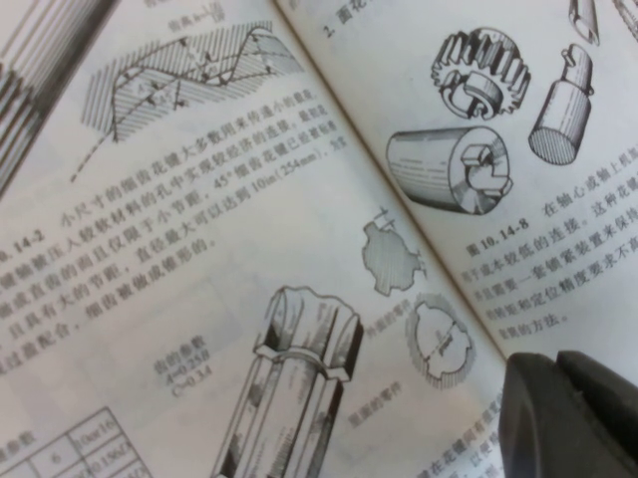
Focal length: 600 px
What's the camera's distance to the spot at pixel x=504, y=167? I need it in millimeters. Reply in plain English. From the viewpoint of this photo, the spot at pixel x=504, y=167 is 124 millimeters away.
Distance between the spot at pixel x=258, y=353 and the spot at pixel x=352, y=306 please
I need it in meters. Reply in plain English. The segment joining the spot at pixel x=258, y=353 and the spot at pixel x=352, y=306 has a length of 0.021 meters.
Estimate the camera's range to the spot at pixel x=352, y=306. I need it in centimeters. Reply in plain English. The spot at pixel x=352, y=306 has a depth from the camera of 12.2 centimeters.
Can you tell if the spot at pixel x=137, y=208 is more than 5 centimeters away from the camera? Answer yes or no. Yes
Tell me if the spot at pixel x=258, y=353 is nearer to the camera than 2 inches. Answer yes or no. No
